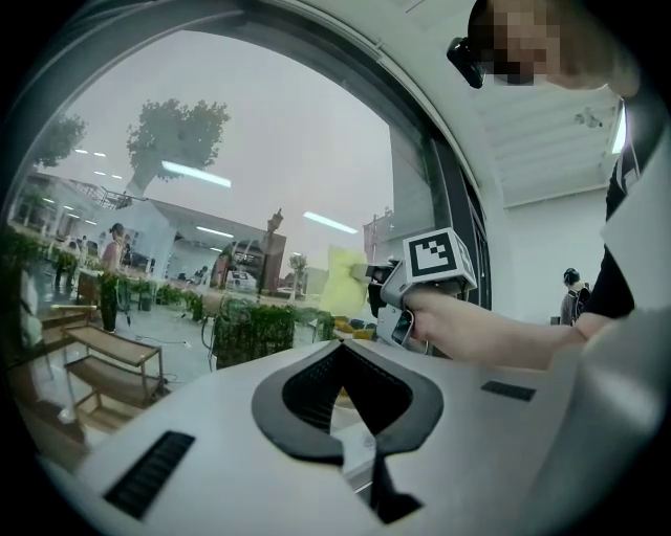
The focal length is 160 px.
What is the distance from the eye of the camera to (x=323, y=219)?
0.60m

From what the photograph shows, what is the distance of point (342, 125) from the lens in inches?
26.98

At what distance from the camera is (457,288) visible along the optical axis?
16.2 centimetres

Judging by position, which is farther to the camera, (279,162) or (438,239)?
(279,162)

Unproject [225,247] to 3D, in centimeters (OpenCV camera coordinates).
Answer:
(-33.7, -5.3, 42.2)

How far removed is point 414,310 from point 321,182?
604 millimetres

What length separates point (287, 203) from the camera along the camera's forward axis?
530mm

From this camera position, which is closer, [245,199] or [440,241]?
[440,241]

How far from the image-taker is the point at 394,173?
871 mm

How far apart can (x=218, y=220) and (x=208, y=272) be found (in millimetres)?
163

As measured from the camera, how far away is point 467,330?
0.13 metres

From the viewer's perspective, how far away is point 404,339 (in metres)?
0.18

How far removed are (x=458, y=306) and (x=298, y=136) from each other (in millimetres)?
781

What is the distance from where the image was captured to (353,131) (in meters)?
0.73

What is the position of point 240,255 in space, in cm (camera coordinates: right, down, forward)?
(-29.8, -2.8, 44.5)

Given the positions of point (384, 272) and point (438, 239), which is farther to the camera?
point (384, 272)

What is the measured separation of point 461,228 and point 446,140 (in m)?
0.77

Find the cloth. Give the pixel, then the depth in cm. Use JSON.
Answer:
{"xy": [343, 282], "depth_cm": 27.5}
